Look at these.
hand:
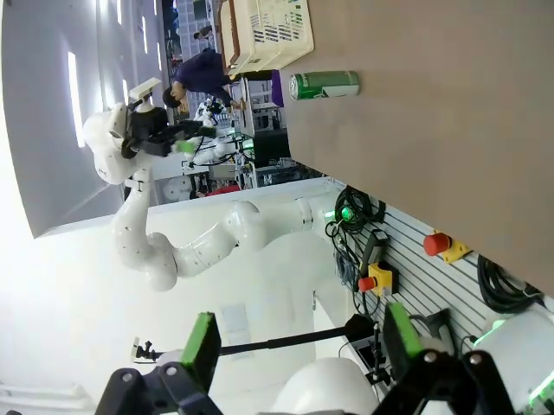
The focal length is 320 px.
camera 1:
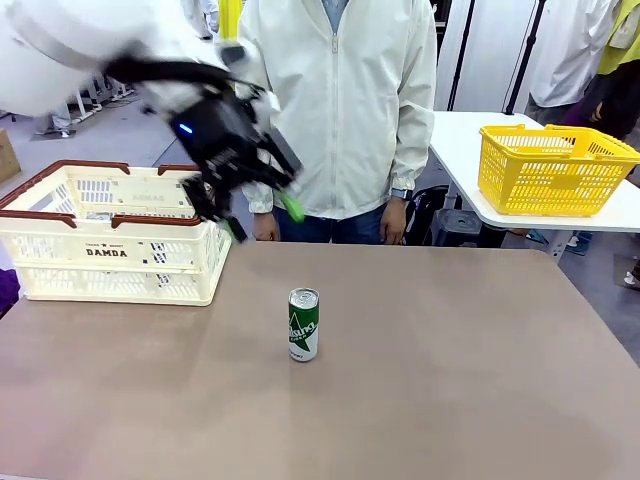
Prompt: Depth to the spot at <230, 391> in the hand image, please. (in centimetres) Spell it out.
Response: One hundred sixty-five centimetres.

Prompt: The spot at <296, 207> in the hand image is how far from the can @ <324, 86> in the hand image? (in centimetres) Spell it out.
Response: Fifty-two centimetres.

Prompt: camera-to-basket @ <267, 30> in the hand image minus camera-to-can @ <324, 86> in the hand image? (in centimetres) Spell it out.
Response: Fourteen centimetres.

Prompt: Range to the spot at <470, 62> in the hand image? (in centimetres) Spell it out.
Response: Thirty-one centimetres.

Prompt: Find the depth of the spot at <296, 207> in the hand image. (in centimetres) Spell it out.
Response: One hundred four centimetres.

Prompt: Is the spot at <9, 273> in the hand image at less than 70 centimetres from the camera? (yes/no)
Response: No.

